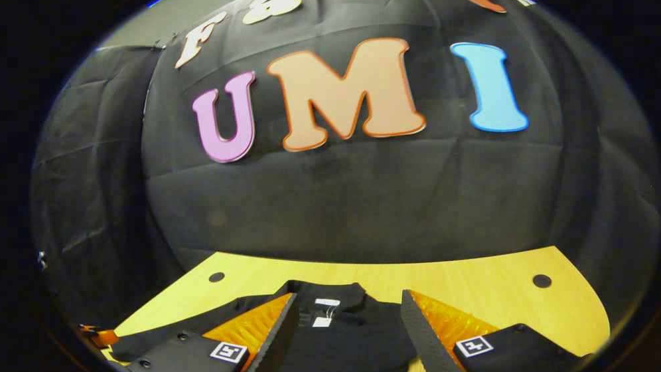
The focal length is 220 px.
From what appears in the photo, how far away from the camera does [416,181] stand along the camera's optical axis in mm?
499

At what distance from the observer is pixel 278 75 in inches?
20.31

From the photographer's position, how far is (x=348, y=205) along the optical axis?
0.56 meters

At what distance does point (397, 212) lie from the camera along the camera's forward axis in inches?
20.73

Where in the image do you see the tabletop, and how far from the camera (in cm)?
[486,293], 30.0 cm

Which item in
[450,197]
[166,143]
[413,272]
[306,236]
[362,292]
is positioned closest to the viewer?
[362,292]

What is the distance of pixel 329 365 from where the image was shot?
7.70 inches

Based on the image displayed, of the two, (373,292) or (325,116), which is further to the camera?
(325,116)

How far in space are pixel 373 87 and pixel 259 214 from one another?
0.51 m

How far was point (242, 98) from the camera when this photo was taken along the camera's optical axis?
576 mm

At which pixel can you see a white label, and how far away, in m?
[322,321], 0.296 m

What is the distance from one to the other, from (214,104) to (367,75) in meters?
0.49

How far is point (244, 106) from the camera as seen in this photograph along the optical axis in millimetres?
579

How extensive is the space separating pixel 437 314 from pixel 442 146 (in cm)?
47.0

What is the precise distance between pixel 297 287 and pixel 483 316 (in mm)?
371

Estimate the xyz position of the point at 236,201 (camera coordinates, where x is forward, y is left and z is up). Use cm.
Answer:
(65.7, 30.0, -4.6)

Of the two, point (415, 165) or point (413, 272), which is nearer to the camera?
point (413, 272)

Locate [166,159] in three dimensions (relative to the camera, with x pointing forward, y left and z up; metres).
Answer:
(0.685, 0.648, 0.155)

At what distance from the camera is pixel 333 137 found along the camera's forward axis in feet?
1.75
